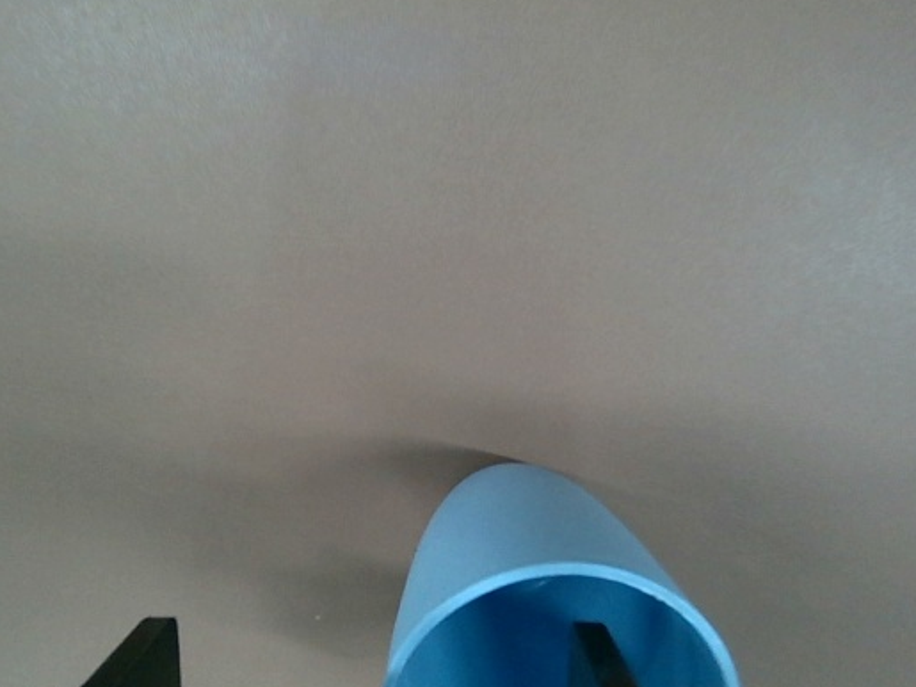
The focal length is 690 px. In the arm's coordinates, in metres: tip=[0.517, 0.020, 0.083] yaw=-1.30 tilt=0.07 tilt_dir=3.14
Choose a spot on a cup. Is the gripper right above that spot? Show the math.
Cup: at (520, 549)
Spot straight below the gripper: (380, 639)
Error right in the picture: about 0.032 m
Error up in the picture: about 0.025 m
Picture right, in the arm's axes = (cos(yaw), sin(yaw)) = (cos(-1.30), sin(-1.30)) = (0.267, -0.964)
Picture up, in the arm's axes = (-sin(yaw), cos(yaw)) = (0.964, 0.267)
Move = error right * picture right + error up * picture up = 0.032 * (0.267, -0.964) + 0.025 * (0.964, 0.267) = (0.033, -0.024) m
Goal = tip + move = (0.517, 0.020) + (0.033, -0.024) = (0.550, -0.004) m
Length of the move = sqrt(0.033^2 + (-0.024)^2) = 0.041 m
Lined up (within 0.02 m)? 0.041 >= 0.02, so no
